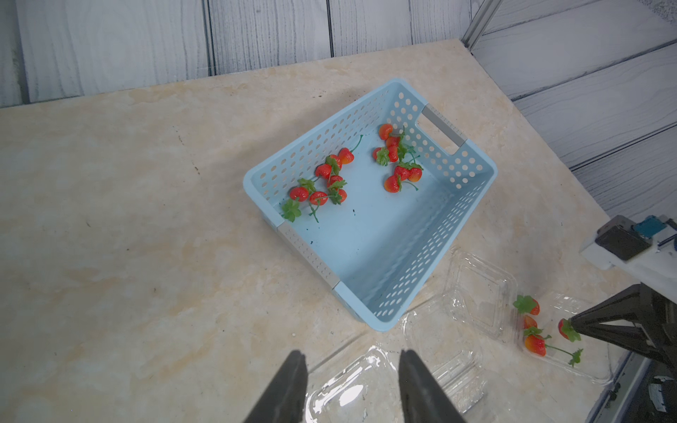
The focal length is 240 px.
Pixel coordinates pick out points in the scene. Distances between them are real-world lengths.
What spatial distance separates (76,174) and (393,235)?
0.41 meters

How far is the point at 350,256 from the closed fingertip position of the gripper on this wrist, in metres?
0.23

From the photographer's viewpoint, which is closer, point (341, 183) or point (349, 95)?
point (341, 183)

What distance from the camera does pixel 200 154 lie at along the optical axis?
1.083 ft

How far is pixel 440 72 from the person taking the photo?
56.3cm

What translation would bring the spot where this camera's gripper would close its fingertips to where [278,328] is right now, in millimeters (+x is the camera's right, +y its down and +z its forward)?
(-76, 67, 177)

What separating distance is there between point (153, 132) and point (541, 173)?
712 mm

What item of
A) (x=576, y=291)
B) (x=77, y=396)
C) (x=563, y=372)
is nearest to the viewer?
(x=77, y=396)

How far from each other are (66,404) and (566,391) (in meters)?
0.58

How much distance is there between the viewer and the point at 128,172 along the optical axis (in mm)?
298

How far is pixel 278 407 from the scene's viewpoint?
0.06 m

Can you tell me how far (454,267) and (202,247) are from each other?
0.35 metres

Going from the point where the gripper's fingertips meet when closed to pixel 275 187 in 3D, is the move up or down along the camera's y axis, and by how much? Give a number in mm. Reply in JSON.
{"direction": "up", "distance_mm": 88}

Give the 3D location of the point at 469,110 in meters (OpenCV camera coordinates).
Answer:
(0.280, -0.228, 0.531)

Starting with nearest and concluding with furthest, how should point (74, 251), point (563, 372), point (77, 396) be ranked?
point (77, 396) < point (74, 251) < point (563, 372)

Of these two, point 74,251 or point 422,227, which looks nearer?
point 74,251

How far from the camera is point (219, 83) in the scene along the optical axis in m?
0.39

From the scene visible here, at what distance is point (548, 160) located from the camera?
1.749 feet

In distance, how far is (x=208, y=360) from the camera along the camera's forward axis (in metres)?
0.25

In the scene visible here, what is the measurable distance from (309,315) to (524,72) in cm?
74.4

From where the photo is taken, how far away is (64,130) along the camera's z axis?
0.30 m

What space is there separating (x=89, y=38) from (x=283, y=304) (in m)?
0.39

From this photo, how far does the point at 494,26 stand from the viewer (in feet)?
2.01

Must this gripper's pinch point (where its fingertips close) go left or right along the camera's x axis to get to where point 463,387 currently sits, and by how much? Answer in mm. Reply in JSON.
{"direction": "right", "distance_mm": 149}

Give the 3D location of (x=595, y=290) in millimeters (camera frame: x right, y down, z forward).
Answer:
(445, 118, 419)

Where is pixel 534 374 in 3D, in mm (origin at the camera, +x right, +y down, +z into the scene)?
(266, 203, 331)
